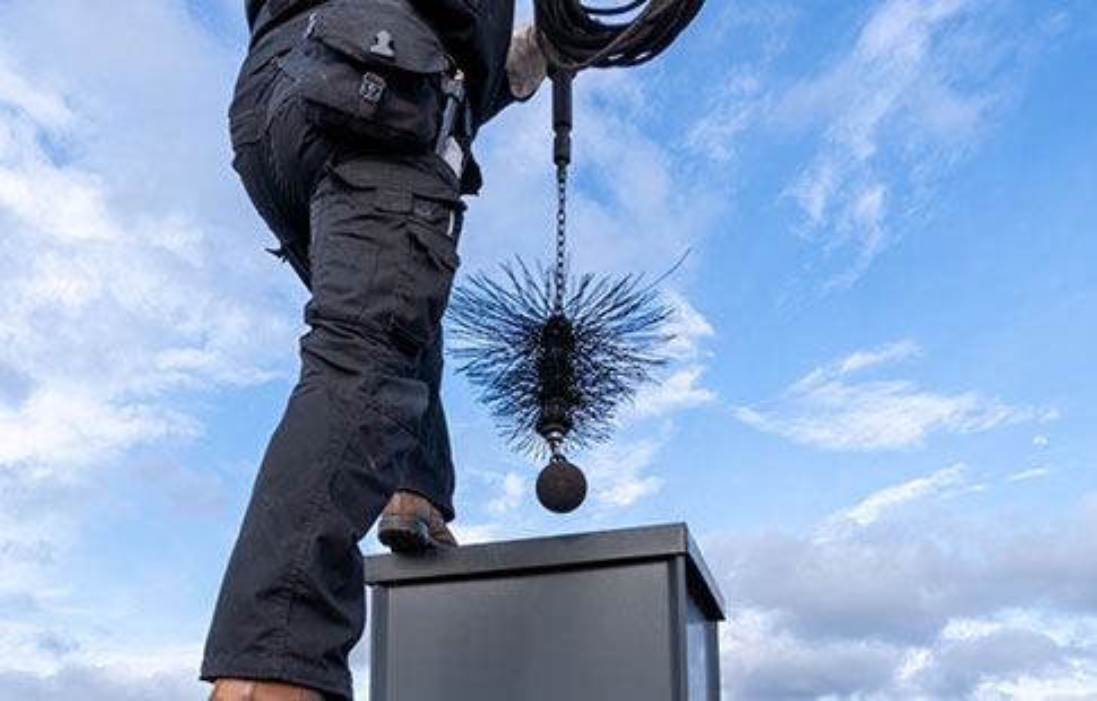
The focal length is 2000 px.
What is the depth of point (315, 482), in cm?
241.0
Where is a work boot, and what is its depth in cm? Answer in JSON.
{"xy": [412, 523], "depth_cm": 302.3}
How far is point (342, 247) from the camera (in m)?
2.542
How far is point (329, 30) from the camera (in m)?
2.573
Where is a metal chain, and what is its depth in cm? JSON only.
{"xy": [562, 231], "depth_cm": 329.6}
